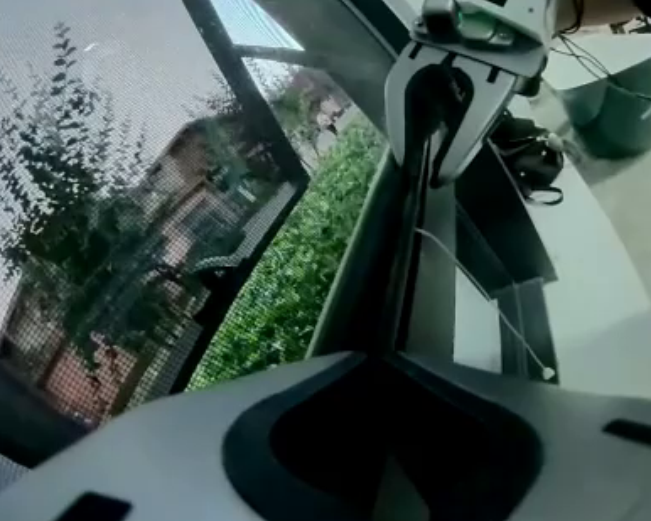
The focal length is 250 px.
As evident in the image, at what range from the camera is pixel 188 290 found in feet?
1.248

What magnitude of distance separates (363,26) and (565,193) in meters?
0.942

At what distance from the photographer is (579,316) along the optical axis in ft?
1.635

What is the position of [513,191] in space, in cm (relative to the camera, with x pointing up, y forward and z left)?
(15.1, 46.9, -42.7)

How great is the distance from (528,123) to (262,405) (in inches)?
47.77

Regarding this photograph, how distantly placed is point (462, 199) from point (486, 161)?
11.0 centimetres

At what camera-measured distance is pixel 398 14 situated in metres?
0.302

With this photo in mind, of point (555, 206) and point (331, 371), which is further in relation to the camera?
point (555, 206)

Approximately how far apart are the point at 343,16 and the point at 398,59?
278 mm

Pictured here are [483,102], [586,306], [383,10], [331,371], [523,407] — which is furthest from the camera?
[586,306]

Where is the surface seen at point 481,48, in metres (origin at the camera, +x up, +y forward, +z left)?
(0.149, 0.119, -0.105)

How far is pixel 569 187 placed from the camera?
2.210ft

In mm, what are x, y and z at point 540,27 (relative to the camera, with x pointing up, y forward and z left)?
(136, 78, -121)

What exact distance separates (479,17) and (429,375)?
0.213 m

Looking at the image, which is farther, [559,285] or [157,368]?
[559,285]

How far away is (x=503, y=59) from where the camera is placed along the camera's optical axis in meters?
0.113

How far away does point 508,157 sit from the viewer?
76.6 centimetres

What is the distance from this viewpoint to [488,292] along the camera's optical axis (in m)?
0.722

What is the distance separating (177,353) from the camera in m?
0.363

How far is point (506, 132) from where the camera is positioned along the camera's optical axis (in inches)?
29.76

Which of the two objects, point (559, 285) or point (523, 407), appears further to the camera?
point (559, 285)

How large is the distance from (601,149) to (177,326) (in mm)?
2019

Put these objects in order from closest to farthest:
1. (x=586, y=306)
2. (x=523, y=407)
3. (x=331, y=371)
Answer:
(x=523, y=407) < (x=331, y=371) < (x=586, y=306)
